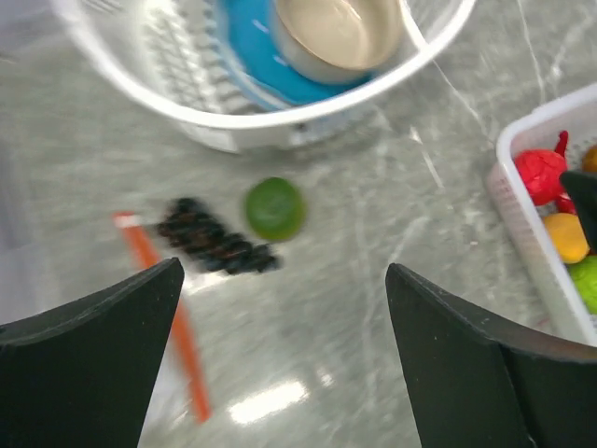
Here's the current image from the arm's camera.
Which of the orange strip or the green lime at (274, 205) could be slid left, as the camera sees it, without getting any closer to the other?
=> The orange strip.
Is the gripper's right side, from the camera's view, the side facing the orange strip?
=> No.
